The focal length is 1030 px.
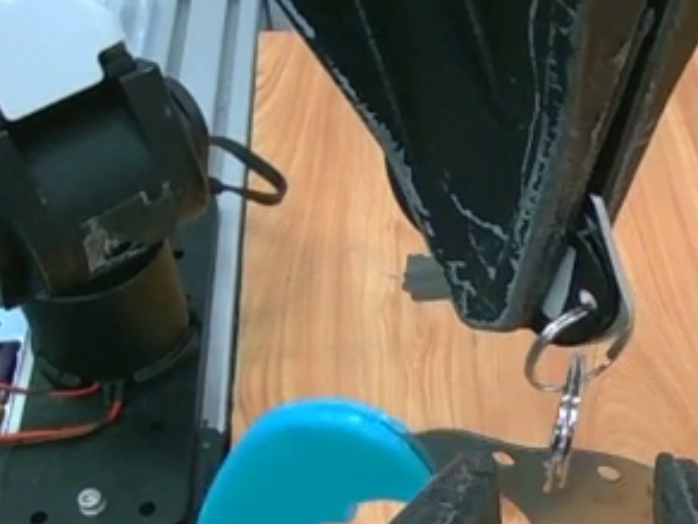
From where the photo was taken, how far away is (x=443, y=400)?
0.457 metres

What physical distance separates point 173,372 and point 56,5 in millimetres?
169

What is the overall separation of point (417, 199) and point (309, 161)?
43.3 cm

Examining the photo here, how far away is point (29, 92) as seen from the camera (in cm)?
36.5

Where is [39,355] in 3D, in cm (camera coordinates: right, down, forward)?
(-12.6, 4.1, 47.0)

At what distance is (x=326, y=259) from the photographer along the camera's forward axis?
0.525 meters

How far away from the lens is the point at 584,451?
43.2cm

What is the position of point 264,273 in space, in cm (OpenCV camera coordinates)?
(-3.8, 0.7, 52.4)

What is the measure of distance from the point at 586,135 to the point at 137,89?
27.8 cm

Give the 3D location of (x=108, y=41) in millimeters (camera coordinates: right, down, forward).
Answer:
(-76, -72, 375)

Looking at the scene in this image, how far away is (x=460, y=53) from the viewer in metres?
0.128

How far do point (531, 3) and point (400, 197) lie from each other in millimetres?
47

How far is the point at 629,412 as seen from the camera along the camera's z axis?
1.448 ft

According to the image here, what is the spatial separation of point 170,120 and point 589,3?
0.972 feet

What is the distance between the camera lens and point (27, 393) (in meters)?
0.470

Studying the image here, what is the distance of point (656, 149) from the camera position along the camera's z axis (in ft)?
1.847

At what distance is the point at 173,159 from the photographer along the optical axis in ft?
1.277
